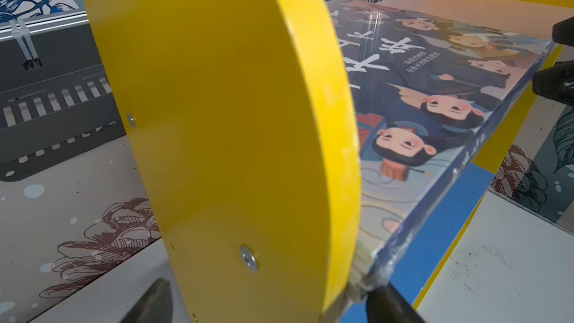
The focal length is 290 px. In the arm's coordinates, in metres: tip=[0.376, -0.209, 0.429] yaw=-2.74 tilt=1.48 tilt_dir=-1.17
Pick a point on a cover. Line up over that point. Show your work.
Cover: pixel (440, 75)
Going straight down, the gripper lands: below the image
Error right in the image ~ 0.101 m
Error up in the image ~ 0.100 m
Image right, in the arm's axes = (cos(yaw), sin(yaw)) = (cos(-2.74), sin(-2.74)) = (-0.920, -0.391)
Image up, in the arm's axes = (-sin(yaw), cos(yaw)) = (0.391, -0.920)
Move = error right * image right + error up * image up = 0.101 * (-0.920, -0.391) + 0.100 * (0.391, -0.920) = (-0.054, -0.131) m
Goal = tip + move = (0.376, -0.209) + (-0.054, -0.131) = (0.322, -0.340) m
Length of the move = sqrt((-0.054)**2 + (-0.131)**2) = 0.142 m
Lined up to begin with (within 0.02 m)? 0.142 >= 0.02, so no
